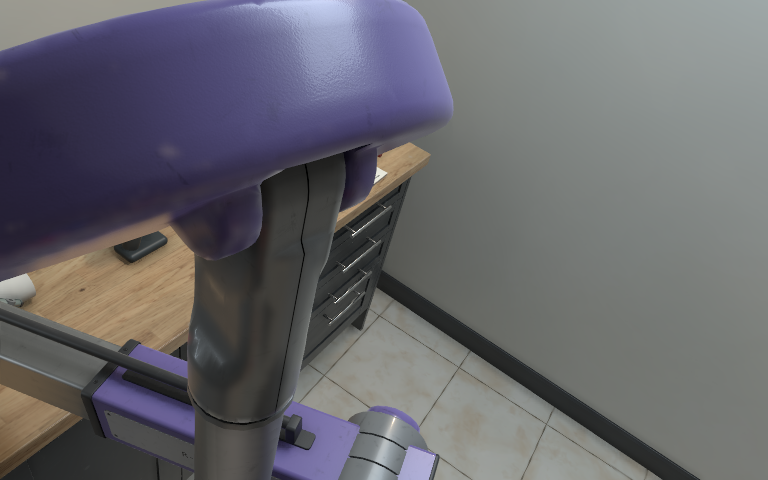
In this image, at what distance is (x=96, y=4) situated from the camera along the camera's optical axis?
1.29 metres

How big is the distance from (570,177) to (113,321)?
1.39 metres

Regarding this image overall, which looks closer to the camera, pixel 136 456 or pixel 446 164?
pixel 136 456

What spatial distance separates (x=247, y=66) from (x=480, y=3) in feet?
5.68

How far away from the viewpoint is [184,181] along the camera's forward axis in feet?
0.52

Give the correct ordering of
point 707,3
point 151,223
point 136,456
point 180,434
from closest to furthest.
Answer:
point 151,223 → point 180,434 → point 136,456 → point 707,3

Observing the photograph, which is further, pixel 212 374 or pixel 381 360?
pixel 381 360

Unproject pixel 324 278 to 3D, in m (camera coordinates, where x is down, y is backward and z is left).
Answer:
(0.115, -1.696, 0.177)

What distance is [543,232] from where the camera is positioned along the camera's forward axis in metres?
1.98

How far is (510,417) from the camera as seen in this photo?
7.302 ft

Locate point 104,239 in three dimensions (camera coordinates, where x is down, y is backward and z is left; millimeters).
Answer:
(0, -186, 91)

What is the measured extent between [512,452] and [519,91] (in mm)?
1298

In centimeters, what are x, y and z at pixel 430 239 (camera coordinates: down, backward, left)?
(-0.2, -228.3, -18.6)

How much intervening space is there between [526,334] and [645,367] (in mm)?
436

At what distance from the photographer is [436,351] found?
2384 mm

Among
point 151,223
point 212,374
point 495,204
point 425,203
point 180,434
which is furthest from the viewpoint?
point 425,203

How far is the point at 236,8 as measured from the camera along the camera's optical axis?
0.17 meters

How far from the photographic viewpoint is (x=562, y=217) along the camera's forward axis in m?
1.91

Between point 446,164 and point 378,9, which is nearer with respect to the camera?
point 378,9

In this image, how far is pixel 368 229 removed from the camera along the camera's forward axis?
179.0cm

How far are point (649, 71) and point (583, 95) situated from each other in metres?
0.19

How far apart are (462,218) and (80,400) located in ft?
5.27

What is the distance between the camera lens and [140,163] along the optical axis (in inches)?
6.08
